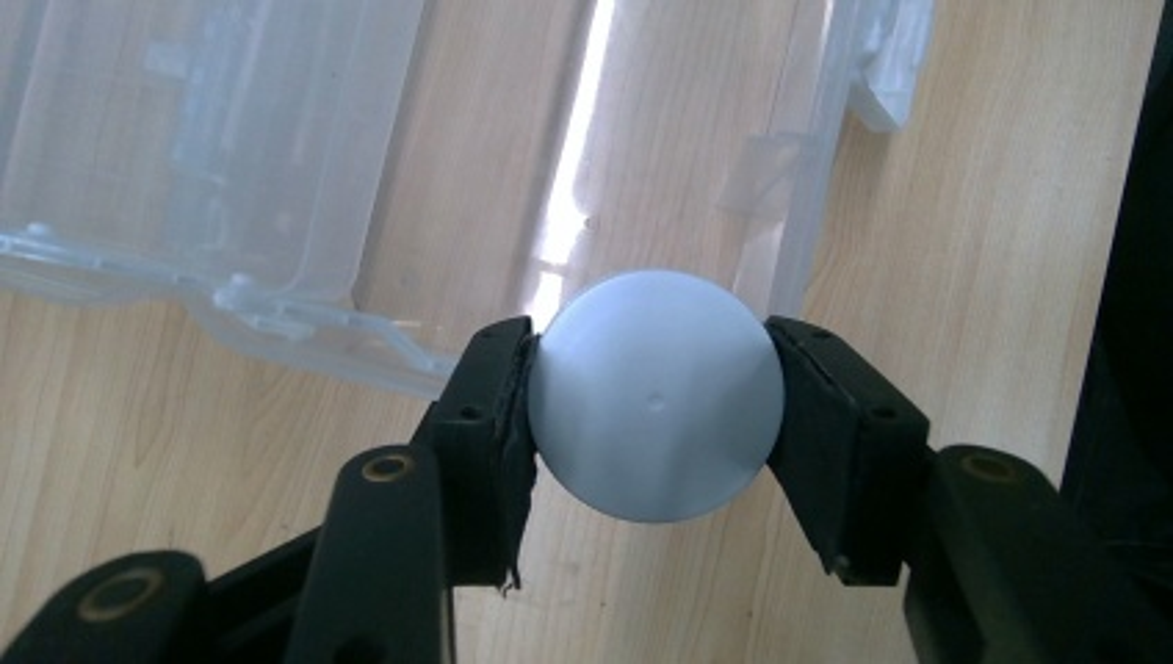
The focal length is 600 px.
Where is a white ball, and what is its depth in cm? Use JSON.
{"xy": [657, 394], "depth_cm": 8.2}
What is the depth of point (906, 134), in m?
0.263
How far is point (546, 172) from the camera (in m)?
0.275
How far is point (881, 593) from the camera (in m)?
0.259
